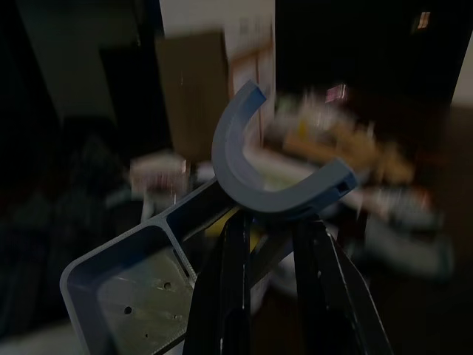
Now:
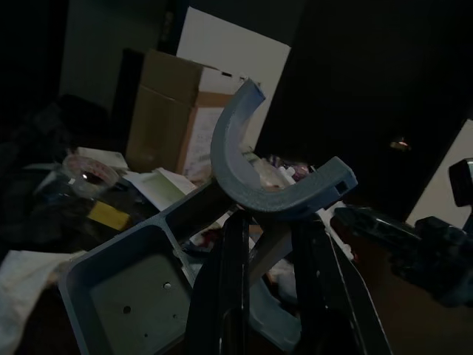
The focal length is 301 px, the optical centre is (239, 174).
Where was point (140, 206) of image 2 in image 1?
hidden
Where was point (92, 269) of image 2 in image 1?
on the gripper
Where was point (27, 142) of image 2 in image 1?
[89, 181]
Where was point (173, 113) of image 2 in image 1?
[208, 92]
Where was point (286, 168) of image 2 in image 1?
[325, 99]
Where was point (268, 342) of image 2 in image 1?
[424, 279]
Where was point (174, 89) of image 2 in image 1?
[200, 67]
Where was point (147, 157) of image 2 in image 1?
[198, 147]
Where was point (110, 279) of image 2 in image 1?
moved
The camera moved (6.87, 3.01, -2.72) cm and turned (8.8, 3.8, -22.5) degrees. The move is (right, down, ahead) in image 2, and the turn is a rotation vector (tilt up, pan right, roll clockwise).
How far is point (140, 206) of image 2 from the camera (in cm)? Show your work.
Same point in image 1: hidden, so can't triangulate
Depth by eye: about 37.2 cm
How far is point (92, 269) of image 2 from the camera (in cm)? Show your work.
Same point in image 1: it moves with the camera, so can't triangulate
Depth by eye: about 12.5 cm
